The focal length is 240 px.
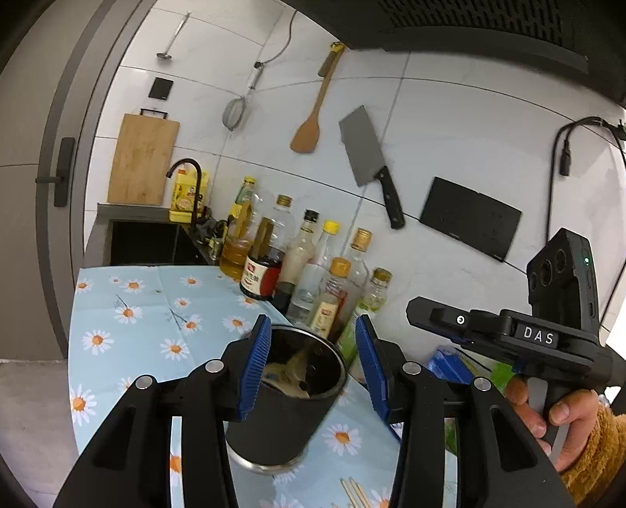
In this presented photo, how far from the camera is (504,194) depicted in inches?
11.67

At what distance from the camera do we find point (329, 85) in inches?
21.84

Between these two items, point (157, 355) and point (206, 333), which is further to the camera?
point (206, 333)

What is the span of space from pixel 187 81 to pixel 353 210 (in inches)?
35.09

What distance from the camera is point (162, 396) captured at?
61mm

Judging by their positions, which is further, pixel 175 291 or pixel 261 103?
pixel 261 103

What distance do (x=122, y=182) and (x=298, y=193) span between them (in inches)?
29.04

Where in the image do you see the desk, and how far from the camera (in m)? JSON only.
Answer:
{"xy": [128, 313], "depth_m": 0.359}

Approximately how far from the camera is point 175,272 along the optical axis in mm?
562

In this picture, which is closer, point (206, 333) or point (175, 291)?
point (206, 333)

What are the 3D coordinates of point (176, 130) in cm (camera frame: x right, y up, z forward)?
(-55.9, 51.1, 79.4)

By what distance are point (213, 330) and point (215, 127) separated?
88.8cm

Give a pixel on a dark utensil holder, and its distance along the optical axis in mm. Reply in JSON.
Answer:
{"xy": [285, 399], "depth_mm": 160}

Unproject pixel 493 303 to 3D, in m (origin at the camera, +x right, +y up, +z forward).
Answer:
(0.292, -0.078, 0.311)

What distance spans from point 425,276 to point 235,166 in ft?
2.625

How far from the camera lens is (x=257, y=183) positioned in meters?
0.765

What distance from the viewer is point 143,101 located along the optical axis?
2.104 feet

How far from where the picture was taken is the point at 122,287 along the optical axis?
0.416m

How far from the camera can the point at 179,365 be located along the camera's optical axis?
31.3 centimetres
